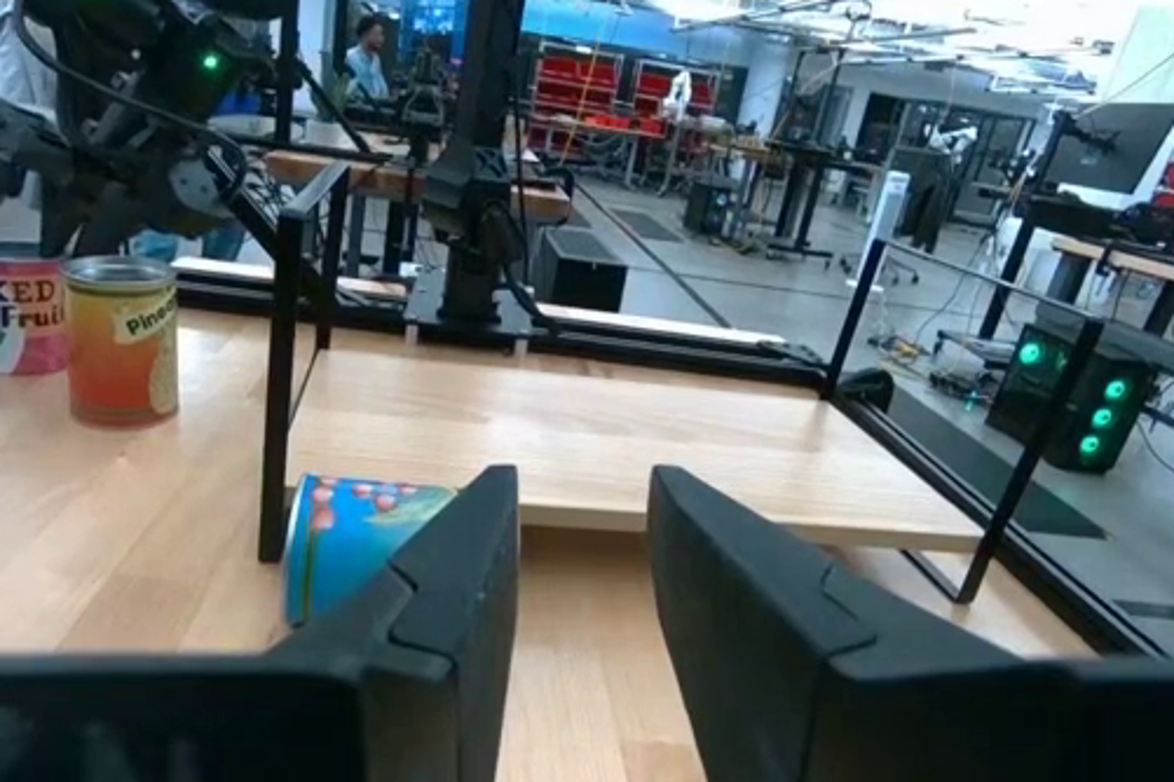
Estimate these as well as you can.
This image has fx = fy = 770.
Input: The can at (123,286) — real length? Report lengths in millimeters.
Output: 108 mm
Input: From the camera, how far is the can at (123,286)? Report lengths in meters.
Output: 0.458 m
